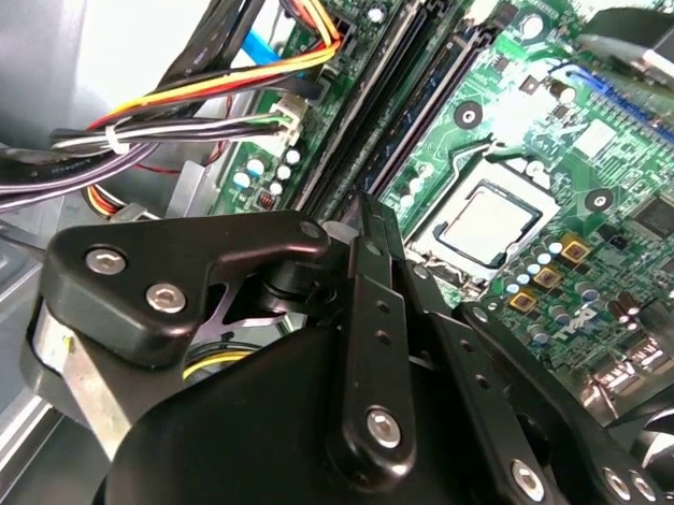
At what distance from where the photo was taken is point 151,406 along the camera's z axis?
67 millimetres

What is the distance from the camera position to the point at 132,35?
190 millimetres

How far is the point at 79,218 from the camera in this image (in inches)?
7.45

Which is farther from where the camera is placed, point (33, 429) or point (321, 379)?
point (33, 429)

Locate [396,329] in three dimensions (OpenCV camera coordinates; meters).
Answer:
(0.012, 0.016, 0.090)

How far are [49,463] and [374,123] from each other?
8.80 inches

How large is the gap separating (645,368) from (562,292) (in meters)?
0.07

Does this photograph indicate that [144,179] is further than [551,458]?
Yes

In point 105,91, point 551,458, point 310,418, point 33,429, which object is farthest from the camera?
point 105,91

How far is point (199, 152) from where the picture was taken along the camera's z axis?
0.21 meters

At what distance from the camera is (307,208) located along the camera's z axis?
0.648 ft

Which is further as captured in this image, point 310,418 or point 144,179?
point 144,179

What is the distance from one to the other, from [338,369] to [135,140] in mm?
108

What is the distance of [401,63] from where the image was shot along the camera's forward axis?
16.4cm

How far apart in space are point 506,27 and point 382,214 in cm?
8.6

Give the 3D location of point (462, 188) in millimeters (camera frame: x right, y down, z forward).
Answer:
(57, -29, 193)

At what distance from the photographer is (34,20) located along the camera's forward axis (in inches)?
7.50

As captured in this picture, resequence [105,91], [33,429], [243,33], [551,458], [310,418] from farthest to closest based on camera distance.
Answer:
[105,91], [33,429], [243,33], [551,458], [310,418]

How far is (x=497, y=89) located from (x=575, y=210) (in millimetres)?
71

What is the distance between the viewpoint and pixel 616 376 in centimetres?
24.4

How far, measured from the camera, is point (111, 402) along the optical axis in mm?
66

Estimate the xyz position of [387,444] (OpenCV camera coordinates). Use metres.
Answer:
(0.007, 0.028, 0.063)

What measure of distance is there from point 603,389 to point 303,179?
8.45 inches
